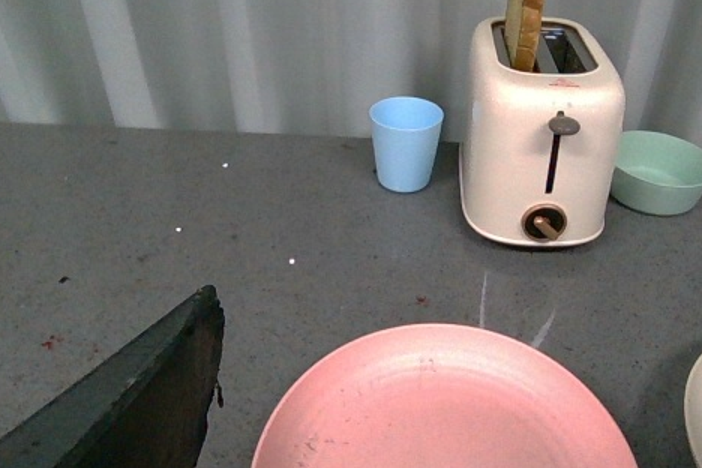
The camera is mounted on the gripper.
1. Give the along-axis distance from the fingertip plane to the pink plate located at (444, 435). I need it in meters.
Approx. 0.183 meters
